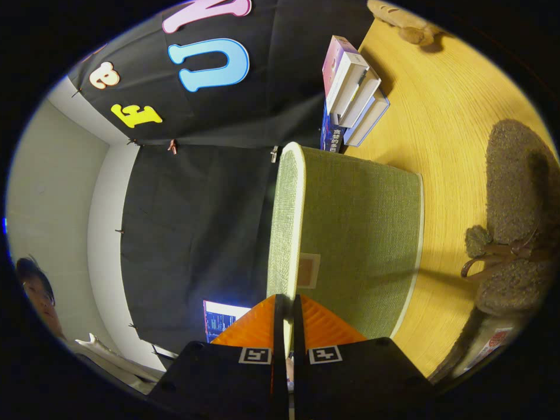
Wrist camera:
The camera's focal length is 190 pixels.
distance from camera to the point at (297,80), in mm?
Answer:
~588 mm
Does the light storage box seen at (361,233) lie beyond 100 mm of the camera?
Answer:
yes
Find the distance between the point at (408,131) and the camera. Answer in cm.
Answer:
~22.4 cm
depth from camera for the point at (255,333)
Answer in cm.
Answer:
~8.3 cm
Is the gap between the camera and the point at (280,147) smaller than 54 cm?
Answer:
no
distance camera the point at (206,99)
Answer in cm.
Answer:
~75.2 cm
